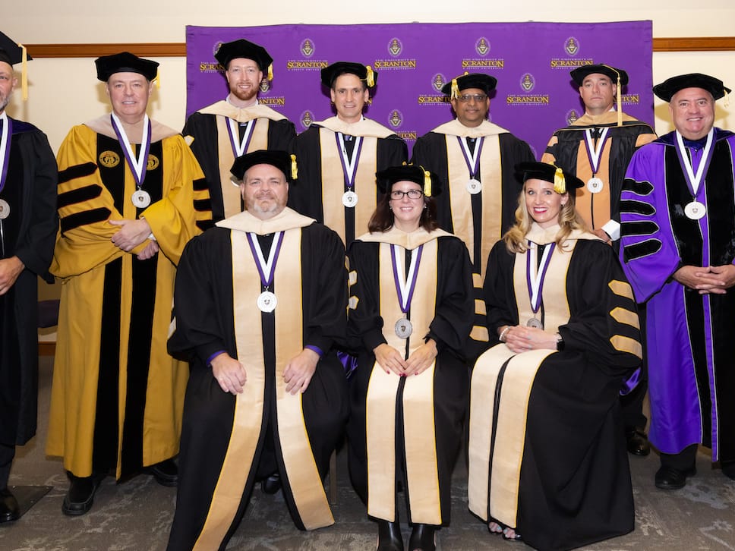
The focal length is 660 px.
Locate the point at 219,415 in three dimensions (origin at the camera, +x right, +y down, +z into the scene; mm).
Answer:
(-714, 677, 3159)

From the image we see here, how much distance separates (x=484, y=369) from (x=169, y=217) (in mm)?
1931

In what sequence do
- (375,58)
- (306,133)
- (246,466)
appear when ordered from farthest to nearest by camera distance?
(375,58) → (306,133) → (246,466)

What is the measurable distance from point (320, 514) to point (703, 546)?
1.84m

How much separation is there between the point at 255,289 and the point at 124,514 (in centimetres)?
143

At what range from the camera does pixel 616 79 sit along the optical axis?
468cm

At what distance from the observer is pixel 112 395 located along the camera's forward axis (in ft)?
12.0

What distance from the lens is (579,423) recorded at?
128 inches

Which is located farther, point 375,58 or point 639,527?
point 375,58

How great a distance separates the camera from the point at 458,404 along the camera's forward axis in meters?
3.31

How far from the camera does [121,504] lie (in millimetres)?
3646

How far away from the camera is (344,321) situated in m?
3.45

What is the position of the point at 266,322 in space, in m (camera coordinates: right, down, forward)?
(-0.52, 0.24, 3.35)

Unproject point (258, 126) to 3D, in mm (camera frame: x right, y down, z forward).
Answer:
(-749, -1025, 4494)

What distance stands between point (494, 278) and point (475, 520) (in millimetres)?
1322

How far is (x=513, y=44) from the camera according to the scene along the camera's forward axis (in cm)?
608

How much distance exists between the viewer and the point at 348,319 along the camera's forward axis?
11.8 feet

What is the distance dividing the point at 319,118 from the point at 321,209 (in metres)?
1.85

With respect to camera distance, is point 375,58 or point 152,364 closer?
point 152,364

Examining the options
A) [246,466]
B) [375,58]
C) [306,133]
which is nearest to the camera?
[246,466]

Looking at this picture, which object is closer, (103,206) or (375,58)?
(103,206)

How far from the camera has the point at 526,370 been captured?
10.7 feet

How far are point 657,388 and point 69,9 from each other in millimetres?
6438
